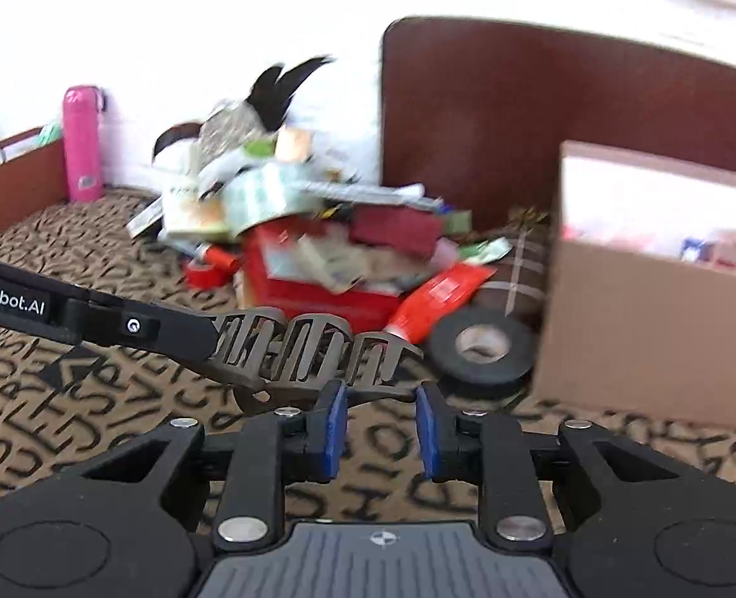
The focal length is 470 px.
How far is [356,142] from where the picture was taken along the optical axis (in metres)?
0.57

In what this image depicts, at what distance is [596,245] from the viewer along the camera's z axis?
0.782ft

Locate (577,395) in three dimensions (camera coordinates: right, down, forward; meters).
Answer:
(0.140, 0.066, 0.293)

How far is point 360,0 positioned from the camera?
18.90 inches

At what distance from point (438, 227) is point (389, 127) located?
0.673ft

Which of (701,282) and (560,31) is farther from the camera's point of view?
(560,31)

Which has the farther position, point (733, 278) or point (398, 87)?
point (398, 87)

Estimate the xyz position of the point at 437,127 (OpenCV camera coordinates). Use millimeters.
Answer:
(78, -194, 509)

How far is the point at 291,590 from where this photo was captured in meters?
0.05

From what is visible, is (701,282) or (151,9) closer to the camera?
(701,282)

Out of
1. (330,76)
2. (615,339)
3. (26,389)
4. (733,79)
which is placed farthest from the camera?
(330,76)

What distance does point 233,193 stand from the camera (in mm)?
399

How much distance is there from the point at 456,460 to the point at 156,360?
1.026ft

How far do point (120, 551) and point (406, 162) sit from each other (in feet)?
1.76

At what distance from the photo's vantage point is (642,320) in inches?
9.74

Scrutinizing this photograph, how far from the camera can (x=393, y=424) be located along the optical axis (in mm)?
292

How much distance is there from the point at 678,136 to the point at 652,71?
7.5 cm

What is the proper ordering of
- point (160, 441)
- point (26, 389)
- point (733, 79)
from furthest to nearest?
point (733, 79), point (26, 389), point (160, 441)

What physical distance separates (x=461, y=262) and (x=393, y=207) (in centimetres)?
7.6

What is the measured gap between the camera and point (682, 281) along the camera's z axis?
225 mm

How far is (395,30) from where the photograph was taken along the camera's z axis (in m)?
0.47

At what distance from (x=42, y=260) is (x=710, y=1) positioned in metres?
0.84

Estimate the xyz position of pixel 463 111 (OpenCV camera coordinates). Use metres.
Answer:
(0.106, -0.206, 0.489)
